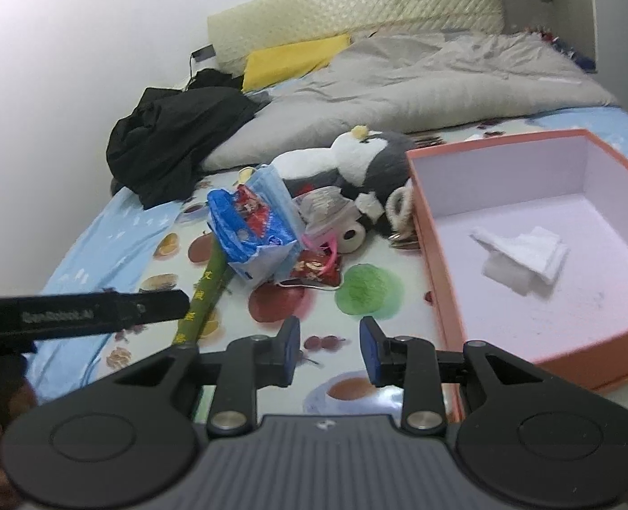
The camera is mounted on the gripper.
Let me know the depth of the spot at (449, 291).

240 millimeters

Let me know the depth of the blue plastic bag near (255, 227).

469 millimeters

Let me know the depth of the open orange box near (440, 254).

274 millimeters

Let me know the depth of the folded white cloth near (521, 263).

338 millimeters

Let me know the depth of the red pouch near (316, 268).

450 millimeters

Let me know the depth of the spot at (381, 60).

1032 millimeters

